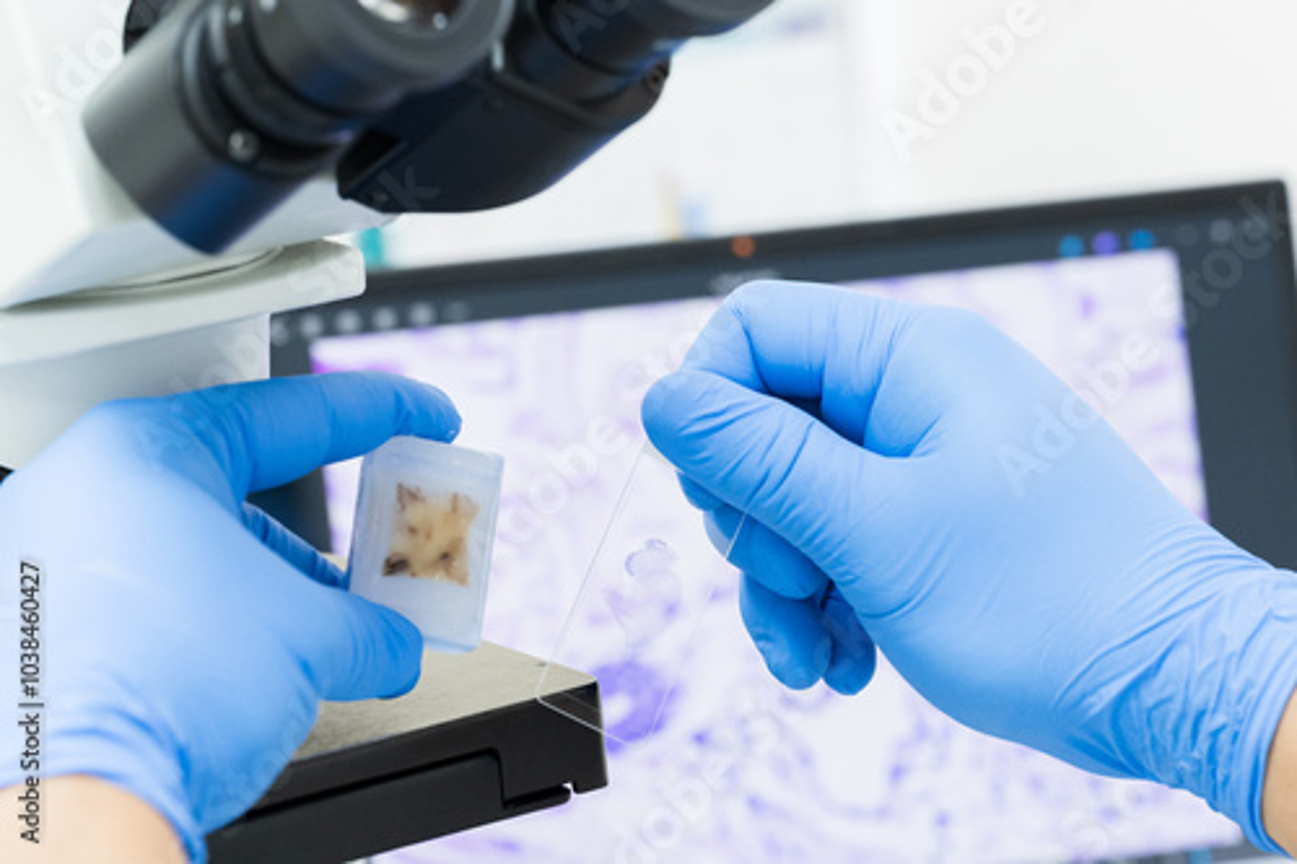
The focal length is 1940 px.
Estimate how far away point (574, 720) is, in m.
0.356
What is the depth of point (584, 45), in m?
0.288
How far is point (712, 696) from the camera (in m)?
0.535
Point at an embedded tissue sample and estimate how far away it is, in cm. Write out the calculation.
Position in the image: (431, 535)
Edge pixels: (421, 577), (439, 499)
Size in the image = √((439 - 421)² + (577 - 499)²) = 80 px
Actual size ≈ 1.5 cm
Distance from the camera = focal length × actual size / size in the image = 1940 × 1.5 / 80 = 36.4 cm
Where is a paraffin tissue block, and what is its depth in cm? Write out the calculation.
Position in the image: (429, 535)
Edge pixels: (421, 439), (439, 649)
Size in the image = √((439 - 421)² + (649 - 439)²) = 211 px
Actual size ≈ 3.9 cm
Distance from the camera = focal length × actual size / size in the image = 1940 × 3.9 / 211 = 35.9 cm
